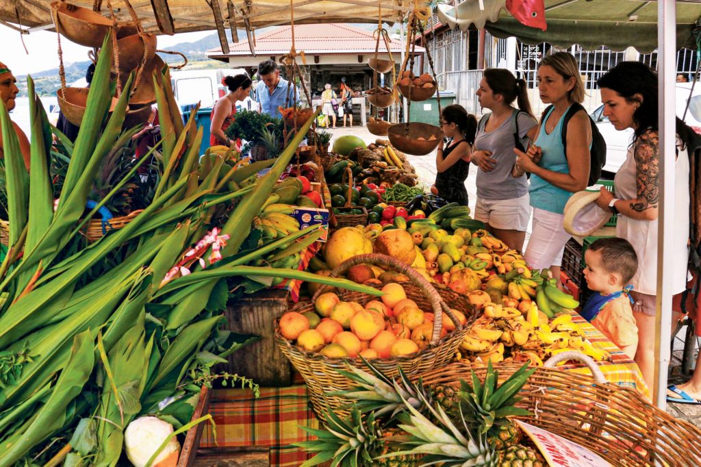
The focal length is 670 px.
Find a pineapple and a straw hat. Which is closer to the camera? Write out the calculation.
Pineapple: pixel (354, 444), depth ≈ 148.8 cm
Straw hat: pixel (584, 213), depth ≈ 287.8 cm
Comparison: 148.8 < 287.8
Closer to the camera: pineapple
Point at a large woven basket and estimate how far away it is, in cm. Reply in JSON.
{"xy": [411, 365], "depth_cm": 169.0}
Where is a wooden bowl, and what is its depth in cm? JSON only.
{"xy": [76, 103], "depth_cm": 199.8}
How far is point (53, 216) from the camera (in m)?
1.561
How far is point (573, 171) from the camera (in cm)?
311.1
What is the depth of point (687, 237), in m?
2.897
